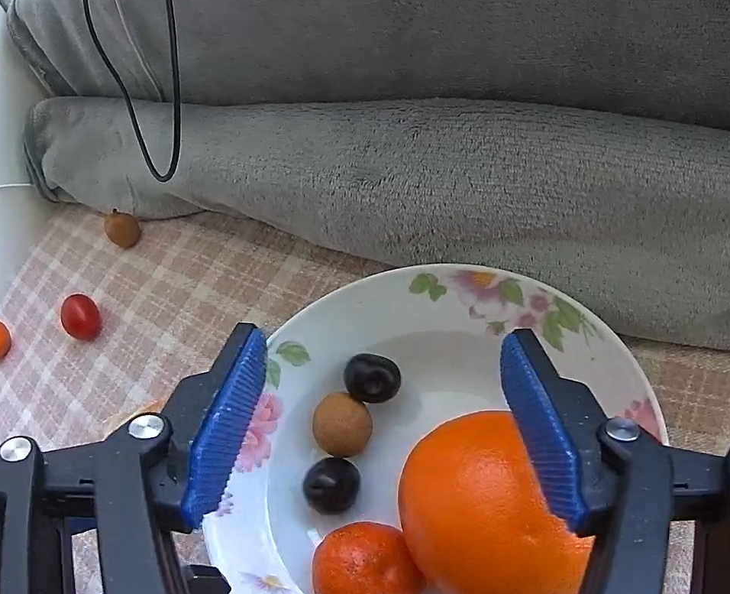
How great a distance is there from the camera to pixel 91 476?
7.1 centimetres

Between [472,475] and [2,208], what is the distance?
0.496 meters

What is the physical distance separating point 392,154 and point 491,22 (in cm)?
7.0

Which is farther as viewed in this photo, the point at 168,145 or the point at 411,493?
the point at 168,145

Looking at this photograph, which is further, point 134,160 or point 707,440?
point 134,160

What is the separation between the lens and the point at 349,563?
0.470ft

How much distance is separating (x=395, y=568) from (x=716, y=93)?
0.202 meters

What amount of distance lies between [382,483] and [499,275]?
98 millimetres

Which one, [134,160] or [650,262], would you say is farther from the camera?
[134,160]

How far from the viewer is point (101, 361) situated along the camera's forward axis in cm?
28.5

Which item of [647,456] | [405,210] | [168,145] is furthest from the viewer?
[168,145]

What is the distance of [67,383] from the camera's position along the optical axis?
0.286 meters

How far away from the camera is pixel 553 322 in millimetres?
171

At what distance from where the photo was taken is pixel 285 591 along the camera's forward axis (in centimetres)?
15.9

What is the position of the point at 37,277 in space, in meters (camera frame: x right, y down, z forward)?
(-0.307, -0.004, 0.365)

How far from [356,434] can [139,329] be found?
0.178 metres

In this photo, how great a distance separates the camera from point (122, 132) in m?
0.314

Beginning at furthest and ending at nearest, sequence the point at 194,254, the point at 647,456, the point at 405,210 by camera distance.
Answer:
the point at 194,254
the point at 405,210
the point at 647,456

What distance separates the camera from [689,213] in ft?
0.467

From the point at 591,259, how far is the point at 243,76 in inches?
8.08

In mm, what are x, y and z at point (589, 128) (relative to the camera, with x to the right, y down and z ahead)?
(85, -61, 154)

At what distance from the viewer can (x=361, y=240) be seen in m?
0.223

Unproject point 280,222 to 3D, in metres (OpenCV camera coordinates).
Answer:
(-0.047, -0.041, 0.255)
